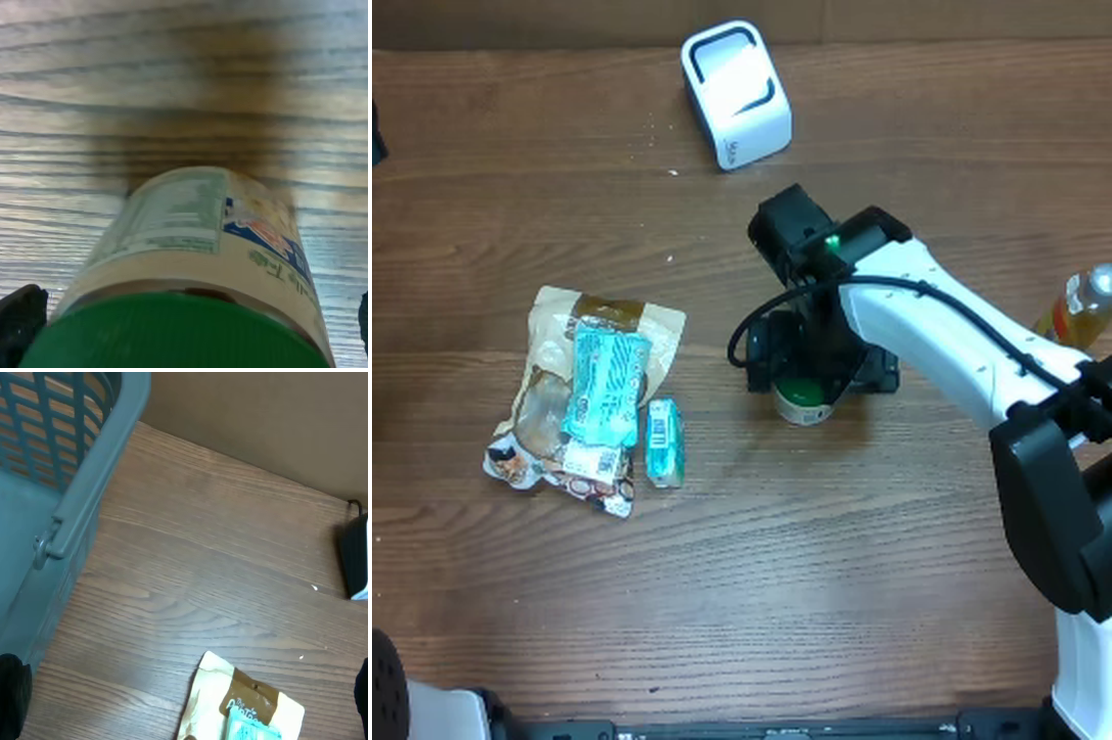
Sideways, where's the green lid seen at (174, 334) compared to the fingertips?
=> I need to move sideways to line up with the green lid seen at (174, 334), and the move is 5 mm to the left.
